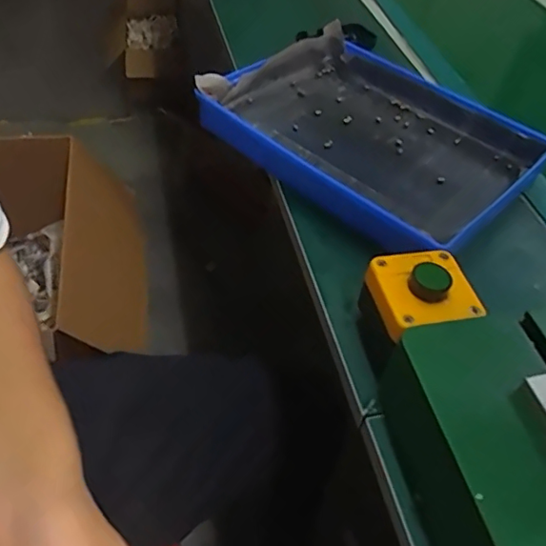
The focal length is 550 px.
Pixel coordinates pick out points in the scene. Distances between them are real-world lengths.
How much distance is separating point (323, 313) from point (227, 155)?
3.605ft

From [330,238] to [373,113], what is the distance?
22.1cm

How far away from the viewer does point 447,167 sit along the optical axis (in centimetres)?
60.0

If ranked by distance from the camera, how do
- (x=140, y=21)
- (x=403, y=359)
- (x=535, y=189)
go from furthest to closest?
1. (x=140, y=21)
2. (x=535, y=189)
3. (x=403, y=359)

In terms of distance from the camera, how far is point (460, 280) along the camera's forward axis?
40.6 cm

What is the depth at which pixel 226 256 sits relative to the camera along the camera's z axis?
1.434 meters

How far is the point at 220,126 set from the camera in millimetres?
588

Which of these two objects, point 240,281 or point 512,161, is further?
point 240,281

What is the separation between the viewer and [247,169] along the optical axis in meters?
1.421

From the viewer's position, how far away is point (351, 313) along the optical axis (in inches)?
17.66

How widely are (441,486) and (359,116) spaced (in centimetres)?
43.7

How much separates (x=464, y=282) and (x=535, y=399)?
0.105 m

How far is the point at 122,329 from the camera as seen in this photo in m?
1.169

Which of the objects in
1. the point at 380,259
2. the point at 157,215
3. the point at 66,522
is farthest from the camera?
the point at 157,215

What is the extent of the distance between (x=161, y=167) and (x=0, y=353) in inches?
50.90

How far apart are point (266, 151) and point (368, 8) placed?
50.3 cm

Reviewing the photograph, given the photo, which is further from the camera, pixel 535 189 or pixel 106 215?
pixel 106 215

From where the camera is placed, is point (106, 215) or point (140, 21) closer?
point (106, 215)

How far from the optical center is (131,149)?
1749 mm

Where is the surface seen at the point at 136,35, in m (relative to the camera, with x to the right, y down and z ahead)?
(-0.494, -0.861, 1.950)

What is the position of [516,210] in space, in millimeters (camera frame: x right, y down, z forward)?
(255, -66, 573)

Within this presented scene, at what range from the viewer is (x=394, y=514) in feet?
1.163

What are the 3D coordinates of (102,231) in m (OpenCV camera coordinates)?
(-0.369, -0.092, 1.183)
